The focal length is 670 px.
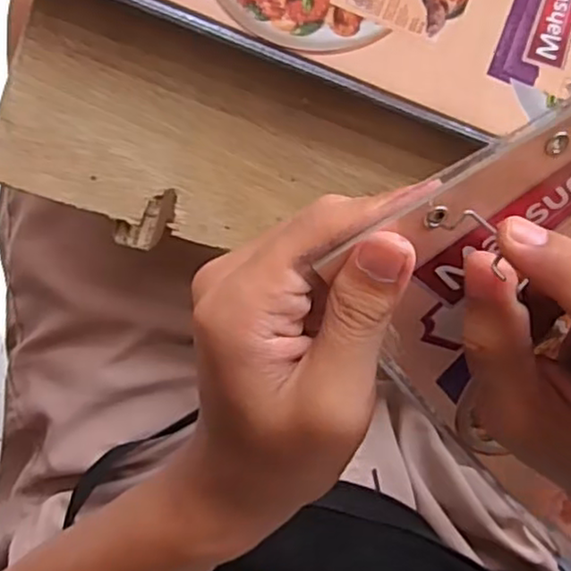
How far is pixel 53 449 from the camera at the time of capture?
0.441m

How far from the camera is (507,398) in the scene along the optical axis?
8.22 inches

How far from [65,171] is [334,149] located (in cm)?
13.3

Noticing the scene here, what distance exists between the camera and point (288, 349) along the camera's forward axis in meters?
0.219

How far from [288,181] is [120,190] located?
0.274 ft

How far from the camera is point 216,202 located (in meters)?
0.349

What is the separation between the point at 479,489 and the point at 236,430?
0.872 feet

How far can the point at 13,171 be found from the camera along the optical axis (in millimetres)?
341

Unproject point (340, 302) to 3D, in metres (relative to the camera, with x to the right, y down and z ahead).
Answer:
(0.019, 0.004, 0.214)

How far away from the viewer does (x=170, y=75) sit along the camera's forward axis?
338 millimetres

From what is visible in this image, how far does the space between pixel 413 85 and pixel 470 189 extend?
128mm

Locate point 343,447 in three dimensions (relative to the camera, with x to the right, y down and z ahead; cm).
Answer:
(2.0, 4.9, 22.0)

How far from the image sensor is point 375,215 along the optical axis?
0.687 feet

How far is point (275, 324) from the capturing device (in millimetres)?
215

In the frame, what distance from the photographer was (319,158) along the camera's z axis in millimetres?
350

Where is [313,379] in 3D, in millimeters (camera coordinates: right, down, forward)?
(10, 28, 216)
